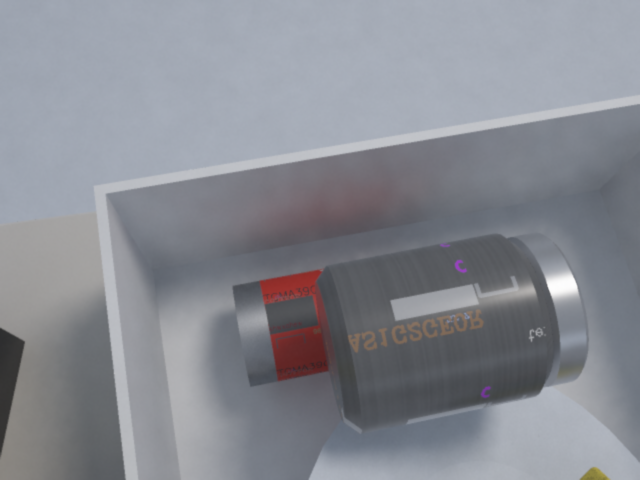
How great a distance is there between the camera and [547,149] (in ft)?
1.215

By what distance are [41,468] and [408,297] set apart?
0.794 ft

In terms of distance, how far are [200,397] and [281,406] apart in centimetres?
4.7

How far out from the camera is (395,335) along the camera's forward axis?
0.879ft

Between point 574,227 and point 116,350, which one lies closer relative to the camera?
point 116,350

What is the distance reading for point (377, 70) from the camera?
156.9 centimetres

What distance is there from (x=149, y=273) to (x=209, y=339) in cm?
5.2

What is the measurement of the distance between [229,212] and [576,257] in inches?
8.79

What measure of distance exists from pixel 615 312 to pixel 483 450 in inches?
5.38

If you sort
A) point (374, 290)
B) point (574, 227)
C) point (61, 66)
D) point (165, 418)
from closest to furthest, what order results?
point (374, 290) → point (165, 418) → point (574, 227) → point (61, 66)

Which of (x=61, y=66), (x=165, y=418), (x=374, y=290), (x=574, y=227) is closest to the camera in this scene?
(x=374, y=290)

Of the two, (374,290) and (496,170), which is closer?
(374,290)

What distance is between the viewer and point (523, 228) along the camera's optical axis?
0.441m

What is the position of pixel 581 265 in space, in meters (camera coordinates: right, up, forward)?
(0.164, -0.016, 0.435)

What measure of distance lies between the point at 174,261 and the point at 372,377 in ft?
0.611

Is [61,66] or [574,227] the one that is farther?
[61,66]

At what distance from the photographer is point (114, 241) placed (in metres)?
0.312

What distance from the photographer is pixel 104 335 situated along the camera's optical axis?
16.13 inches

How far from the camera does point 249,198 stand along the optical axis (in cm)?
35.0

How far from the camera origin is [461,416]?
1.159 ft

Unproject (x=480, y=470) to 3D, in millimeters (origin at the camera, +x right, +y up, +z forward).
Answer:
(81, -116, 348)

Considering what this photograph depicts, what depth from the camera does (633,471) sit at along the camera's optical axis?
37.5cm

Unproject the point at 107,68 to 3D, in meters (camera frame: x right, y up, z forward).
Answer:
(-0.472, 0.381, 1.540)
